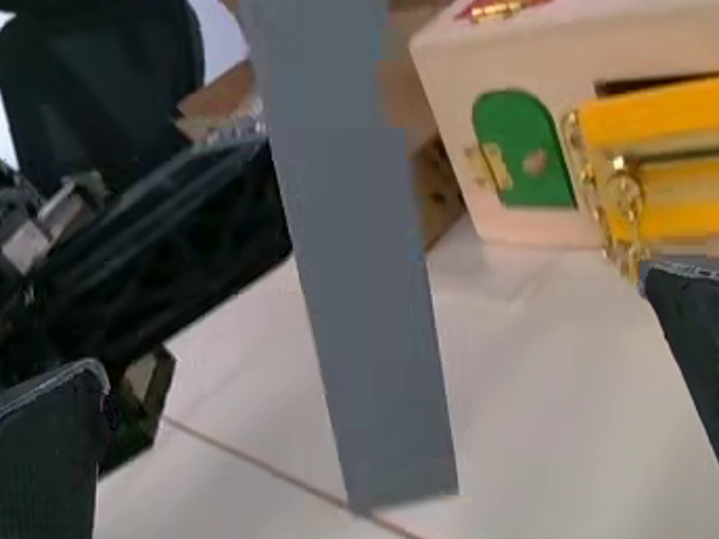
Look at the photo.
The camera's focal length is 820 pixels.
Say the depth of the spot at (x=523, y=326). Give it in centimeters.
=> 36.7 centimeters.
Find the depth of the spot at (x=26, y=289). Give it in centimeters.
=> 15.9 centimeters.
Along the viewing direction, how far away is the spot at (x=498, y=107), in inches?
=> 16.7 inches.
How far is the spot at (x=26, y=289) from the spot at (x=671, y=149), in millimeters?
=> 293 millimeters.
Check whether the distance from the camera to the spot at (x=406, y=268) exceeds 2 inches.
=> Yes.
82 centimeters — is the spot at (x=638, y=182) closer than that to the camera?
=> Yes.
